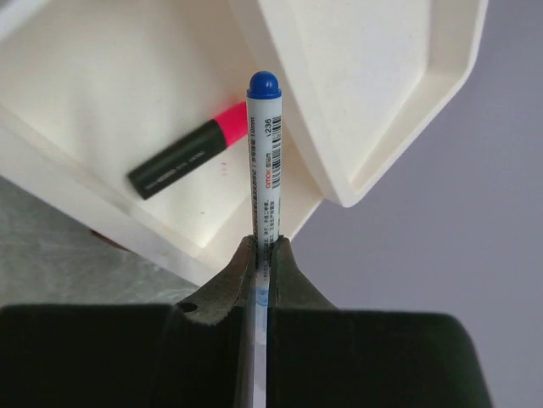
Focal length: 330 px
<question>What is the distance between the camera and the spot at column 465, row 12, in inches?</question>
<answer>Roughly 10.7 inches from the viewpoint.</answer>
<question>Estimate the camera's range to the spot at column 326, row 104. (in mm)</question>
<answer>Looks like 222 millimeters.</answer>
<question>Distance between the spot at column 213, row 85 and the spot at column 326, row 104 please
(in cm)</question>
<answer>approx 8.3 centimeters</answer>
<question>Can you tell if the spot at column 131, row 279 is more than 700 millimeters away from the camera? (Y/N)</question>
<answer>N</answer>
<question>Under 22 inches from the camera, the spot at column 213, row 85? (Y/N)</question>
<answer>Y</answer>
